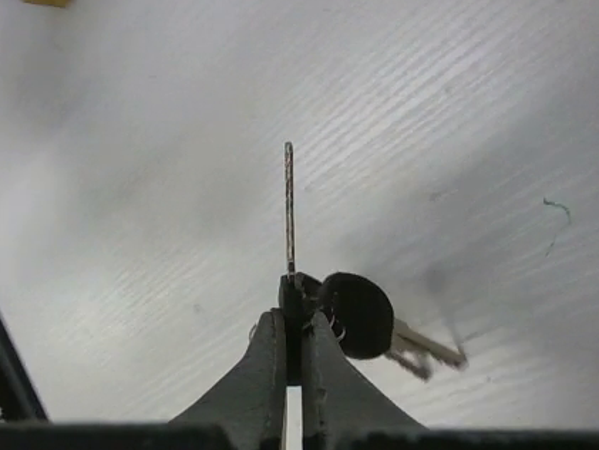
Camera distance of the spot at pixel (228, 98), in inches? Looks like 9.2in.
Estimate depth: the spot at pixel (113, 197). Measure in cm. It's about 27.7cm away.
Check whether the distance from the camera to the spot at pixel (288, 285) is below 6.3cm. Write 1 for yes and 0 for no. 0
